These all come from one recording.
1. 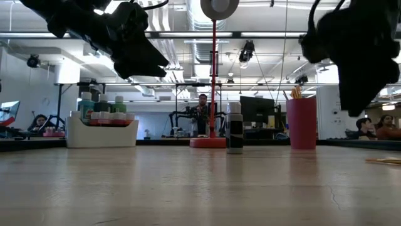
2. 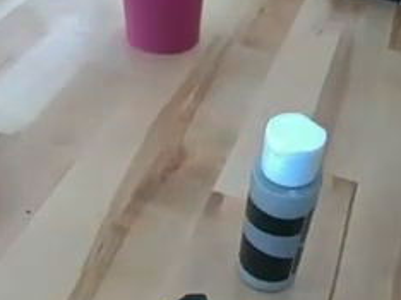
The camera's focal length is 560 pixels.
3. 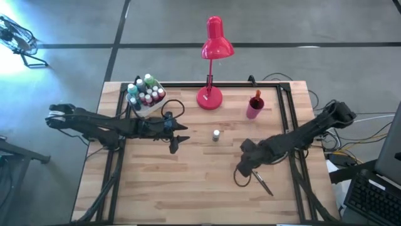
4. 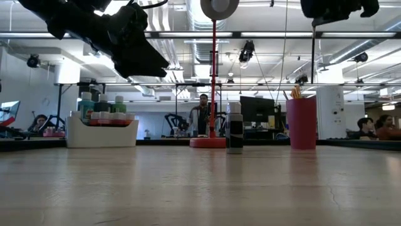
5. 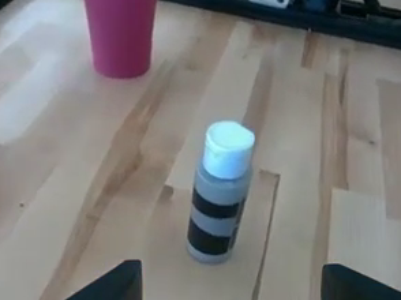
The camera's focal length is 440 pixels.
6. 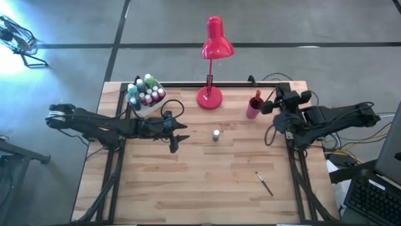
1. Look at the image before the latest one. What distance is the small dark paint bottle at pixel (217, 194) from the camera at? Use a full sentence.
The distance between the lens and the small dark paint bottle at pixel (217, 194) is 25.4 cm.
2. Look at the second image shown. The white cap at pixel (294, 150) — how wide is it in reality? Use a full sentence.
For the white cap at pixel (294, 150), the width is 2.4 cm.
